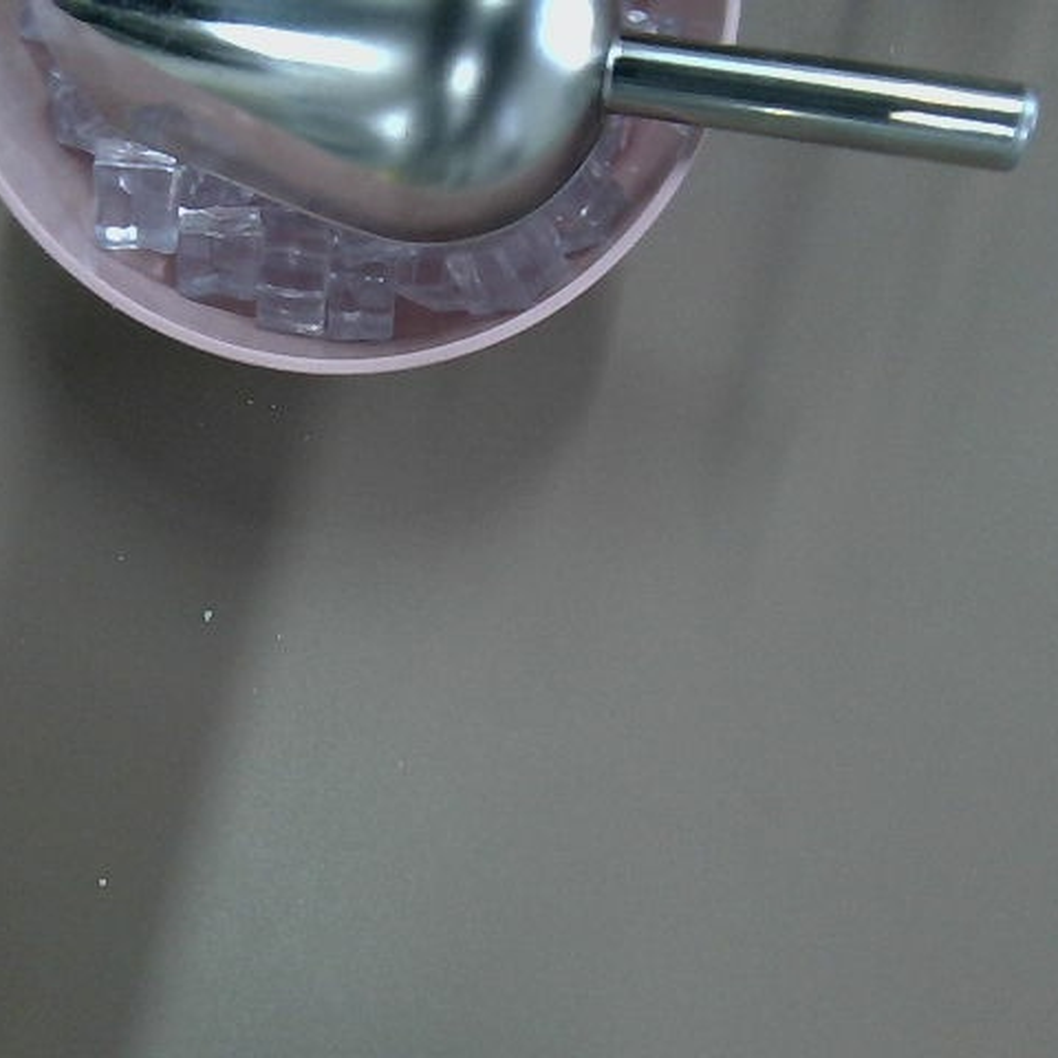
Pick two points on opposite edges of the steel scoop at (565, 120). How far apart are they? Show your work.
True span ≈ 22.3 cm
Edges: (113, 120), (1034, 120)
Span in pixels = 1034 - 113 = 921 px
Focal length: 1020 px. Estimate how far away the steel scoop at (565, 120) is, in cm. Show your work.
Depth = focal length × true span / span in pixels = 1020 × 22.3 / 921 = 24.7 cm
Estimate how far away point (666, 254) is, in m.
0.34
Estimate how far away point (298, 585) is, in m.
0.35
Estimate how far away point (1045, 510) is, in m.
0.35
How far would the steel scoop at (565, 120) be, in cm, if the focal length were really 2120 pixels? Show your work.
Depth = focal length × true span / span in pixels = 2120 × 22.3 / 921 = 51.3 cm
